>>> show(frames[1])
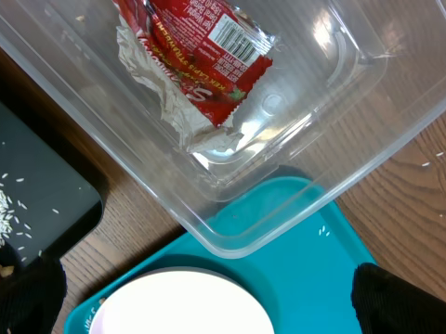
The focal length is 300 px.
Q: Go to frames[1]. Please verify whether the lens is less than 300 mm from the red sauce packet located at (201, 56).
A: yes
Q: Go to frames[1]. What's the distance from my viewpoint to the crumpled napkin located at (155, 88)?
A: 218 mm
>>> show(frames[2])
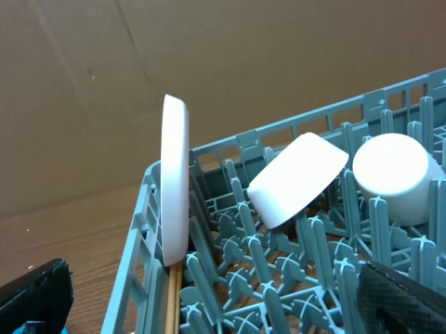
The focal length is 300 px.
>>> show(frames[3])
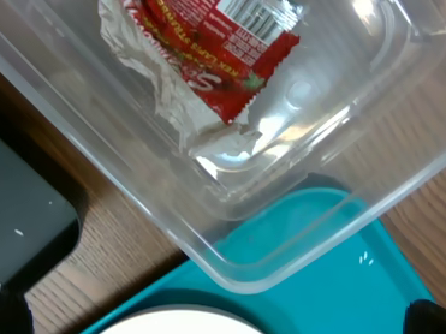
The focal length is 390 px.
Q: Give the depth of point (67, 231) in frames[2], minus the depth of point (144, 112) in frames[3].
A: 299 mm
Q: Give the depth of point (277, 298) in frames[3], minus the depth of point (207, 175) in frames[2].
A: -155 mm
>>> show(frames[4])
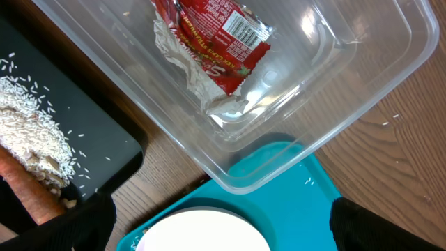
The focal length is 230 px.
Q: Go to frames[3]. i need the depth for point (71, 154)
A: 263 mm
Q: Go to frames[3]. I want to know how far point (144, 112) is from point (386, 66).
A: 160 mm
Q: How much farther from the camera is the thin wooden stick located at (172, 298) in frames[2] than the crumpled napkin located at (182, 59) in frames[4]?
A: 79 mm
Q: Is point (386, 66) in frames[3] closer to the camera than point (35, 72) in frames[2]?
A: yes
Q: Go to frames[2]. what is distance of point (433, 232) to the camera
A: 266 mm
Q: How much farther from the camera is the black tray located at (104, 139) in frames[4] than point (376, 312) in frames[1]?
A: 185 mm
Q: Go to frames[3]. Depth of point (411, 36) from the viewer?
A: 250 mm
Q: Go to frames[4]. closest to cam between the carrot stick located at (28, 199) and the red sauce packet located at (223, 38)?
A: the red sauce packet
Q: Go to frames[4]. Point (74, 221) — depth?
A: 70 mm
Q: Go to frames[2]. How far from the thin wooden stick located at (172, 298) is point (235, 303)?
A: 62 mm
